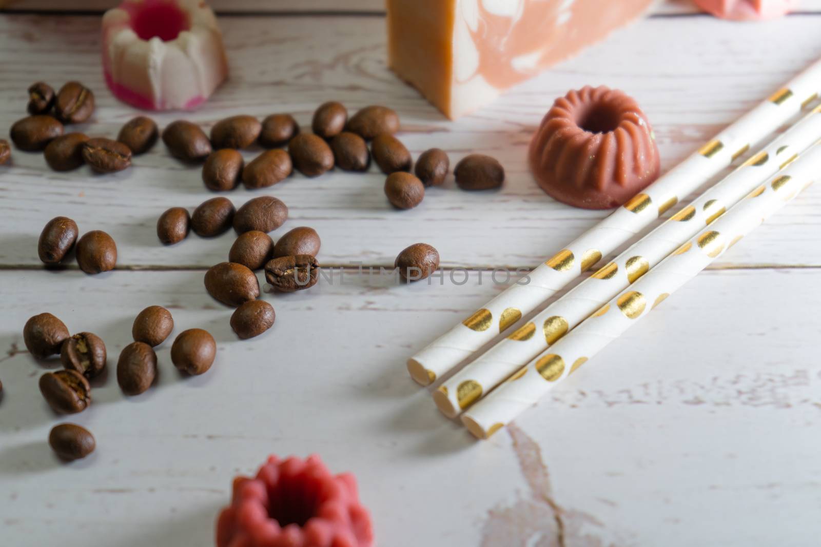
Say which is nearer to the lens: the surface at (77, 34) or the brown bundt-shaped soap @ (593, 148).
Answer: The brown bundt-shaped soap @ (593, 148) is nearer the lens.
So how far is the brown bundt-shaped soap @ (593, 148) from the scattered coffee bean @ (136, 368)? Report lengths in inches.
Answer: Roughly 4.0 in in a straight line.
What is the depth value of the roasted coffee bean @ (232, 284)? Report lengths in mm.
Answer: I'd estimate 231 mm.
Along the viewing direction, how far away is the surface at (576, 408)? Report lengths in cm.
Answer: 21.8 cm or so.
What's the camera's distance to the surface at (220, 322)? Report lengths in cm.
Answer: The depth is 23.2 cm.
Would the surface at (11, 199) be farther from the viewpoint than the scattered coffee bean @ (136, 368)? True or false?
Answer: True
